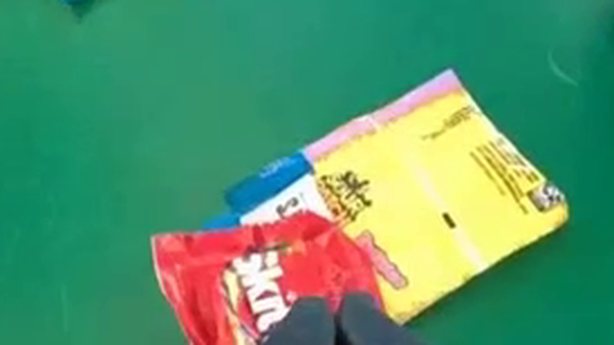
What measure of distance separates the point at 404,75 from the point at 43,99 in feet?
0.518

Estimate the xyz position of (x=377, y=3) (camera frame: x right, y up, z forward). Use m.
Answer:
(0.030, 0.072, 0.318)

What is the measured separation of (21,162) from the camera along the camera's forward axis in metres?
0.303

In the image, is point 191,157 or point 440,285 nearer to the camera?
point 440,285

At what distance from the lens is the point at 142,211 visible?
0.282 m

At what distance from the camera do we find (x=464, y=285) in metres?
0.249

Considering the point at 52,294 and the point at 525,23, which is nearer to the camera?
the point at 52,294

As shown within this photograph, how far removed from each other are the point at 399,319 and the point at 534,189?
65 millimetres

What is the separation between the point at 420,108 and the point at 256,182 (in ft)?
0.228

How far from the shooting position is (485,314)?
0.244 meters

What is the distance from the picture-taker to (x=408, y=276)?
24.7cm

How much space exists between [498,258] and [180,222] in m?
0.117

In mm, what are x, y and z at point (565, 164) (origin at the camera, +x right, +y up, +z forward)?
(93, 3, 267)

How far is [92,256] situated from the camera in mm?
276

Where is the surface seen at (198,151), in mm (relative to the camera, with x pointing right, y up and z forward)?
(-44, 8, 293)

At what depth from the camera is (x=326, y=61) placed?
0.306 m

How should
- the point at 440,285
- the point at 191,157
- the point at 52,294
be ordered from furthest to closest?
1. the point at 191,157
2. the point at 52,294
3. the point at 440,285

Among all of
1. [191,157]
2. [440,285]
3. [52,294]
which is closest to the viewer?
[440,285]

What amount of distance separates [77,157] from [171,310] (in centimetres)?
8.4

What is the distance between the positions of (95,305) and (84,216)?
0.039 meters

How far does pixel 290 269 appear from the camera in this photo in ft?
0.771

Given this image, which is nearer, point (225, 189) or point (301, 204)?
point (301, 204)

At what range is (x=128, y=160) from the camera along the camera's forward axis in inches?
11.63
